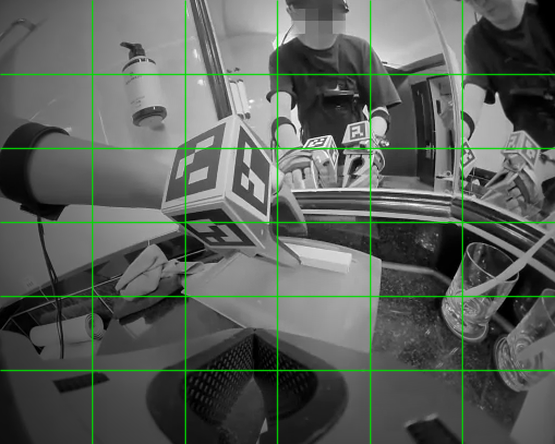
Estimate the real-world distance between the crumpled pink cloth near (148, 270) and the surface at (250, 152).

33.1 centimetres

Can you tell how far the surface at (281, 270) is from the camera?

24.5 centimetres

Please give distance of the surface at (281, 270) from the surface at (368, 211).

16.7 centimetres

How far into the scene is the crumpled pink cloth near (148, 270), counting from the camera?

26.8 centimetres

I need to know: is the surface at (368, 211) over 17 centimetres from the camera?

yes

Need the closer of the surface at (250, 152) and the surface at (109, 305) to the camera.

the surface at (250, 152)

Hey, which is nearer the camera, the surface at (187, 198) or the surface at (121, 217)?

the surface at (187, 198)

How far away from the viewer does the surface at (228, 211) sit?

9.1 centimetres

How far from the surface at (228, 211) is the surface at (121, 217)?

35.7 centimetres

